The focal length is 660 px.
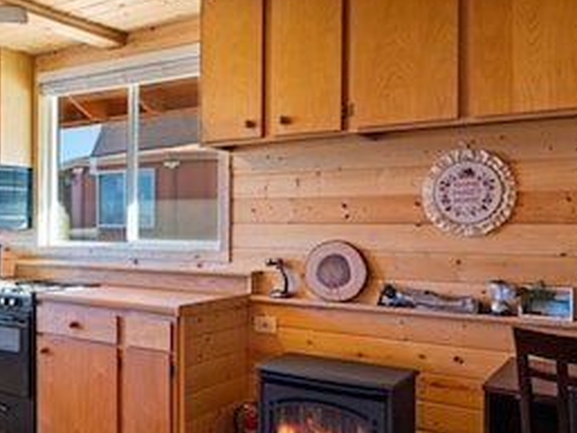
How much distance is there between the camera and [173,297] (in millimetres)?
3395

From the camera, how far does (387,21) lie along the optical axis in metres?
2.91

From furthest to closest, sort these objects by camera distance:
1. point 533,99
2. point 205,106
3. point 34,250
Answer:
point 34,250
point 205,106
point 533,99

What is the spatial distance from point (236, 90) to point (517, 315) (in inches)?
62.5

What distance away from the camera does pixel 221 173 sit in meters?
3.71

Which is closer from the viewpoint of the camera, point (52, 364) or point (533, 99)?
point (533, 99)

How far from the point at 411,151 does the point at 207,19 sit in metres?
1.20

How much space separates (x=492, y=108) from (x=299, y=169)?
104 centimetres

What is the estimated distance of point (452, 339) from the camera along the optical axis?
10.1 feet

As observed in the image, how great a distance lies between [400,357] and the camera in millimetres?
3173

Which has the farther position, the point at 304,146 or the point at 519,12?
the point at 304,146

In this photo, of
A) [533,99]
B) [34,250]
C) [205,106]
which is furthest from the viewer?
[34,250]

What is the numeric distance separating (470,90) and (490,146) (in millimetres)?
364

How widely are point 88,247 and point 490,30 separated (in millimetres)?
2682

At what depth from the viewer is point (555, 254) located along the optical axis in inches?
116

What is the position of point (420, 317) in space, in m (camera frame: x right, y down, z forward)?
(0.56, 0.46, 3.12)

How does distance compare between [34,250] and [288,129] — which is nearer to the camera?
[288,129]

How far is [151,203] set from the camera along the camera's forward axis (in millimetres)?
4060

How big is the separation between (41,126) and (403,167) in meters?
2.56

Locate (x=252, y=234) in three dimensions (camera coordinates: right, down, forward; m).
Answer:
(-0.22, 0.10, 3.61)

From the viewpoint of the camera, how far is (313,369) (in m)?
2.89

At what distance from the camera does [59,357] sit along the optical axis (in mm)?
3420

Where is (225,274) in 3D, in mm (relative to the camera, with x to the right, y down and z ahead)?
(-357, 319, 3566)
